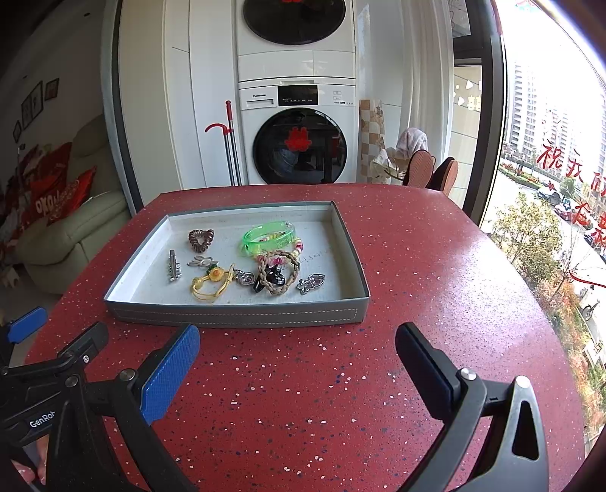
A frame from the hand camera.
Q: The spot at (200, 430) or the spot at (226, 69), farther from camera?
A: the spot at (226, 69)
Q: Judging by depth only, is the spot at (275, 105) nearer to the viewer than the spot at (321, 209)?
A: no
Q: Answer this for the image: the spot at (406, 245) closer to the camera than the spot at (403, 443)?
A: no
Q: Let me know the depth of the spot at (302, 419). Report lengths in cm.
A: 14.8 cm
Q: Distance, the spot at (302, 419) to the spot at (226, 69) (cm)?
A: 136.3 cm
